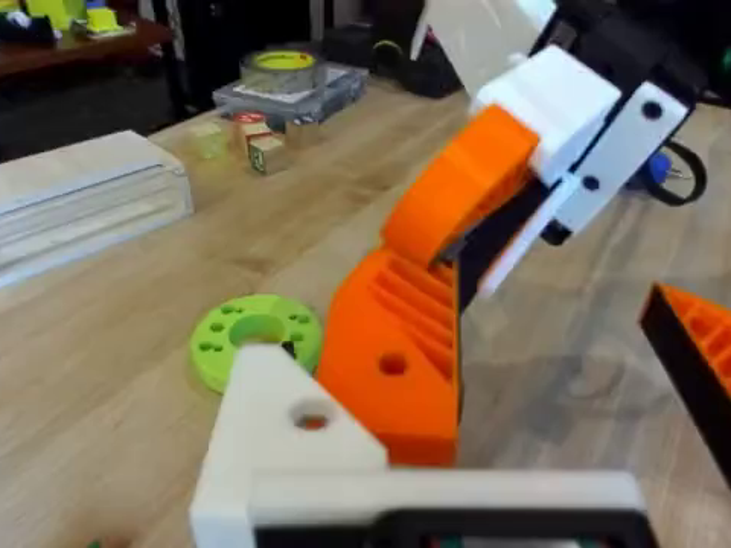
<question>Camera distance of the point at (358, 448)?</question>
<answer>102 mm</answer>
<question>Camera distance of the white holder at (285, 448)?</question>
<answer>104 mm</answer>
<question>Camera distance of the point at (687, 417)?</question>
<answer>354 mm</answer>
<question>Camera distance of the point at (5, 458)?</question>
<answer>330 mm</answer>
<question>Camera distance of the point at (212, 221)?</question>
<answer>541 mm</answer>
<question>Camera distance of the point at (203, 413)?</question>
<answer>356 mm</answer>
